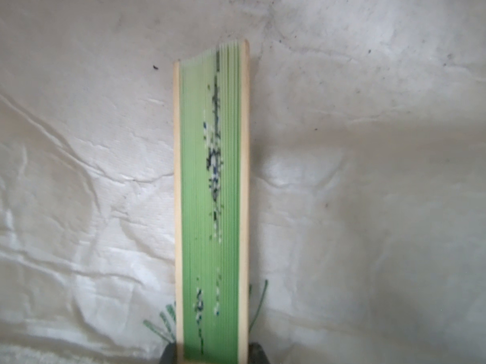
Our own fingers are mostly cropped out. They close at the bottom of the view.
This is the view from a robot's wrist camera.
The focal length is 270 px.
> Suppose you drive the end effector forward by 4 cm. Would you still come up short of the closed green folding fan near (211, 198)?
Nope.
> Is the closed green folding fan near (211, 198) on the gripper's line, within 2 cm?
Nope.
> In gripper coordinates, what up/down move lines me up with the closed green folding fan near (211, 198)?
Up: 4.9 cm.
